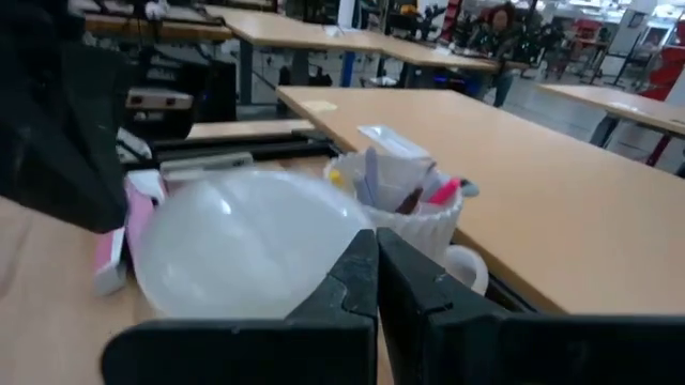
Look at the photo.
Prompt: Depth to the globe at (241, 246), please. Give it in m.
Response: 0.12

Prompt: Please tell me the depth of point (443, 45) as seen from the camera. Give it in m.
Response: 3.38

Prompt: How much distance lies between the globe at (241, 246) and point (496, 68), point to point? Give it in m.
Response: 3.15

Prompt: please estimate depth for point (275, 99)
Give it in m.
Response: 3.36

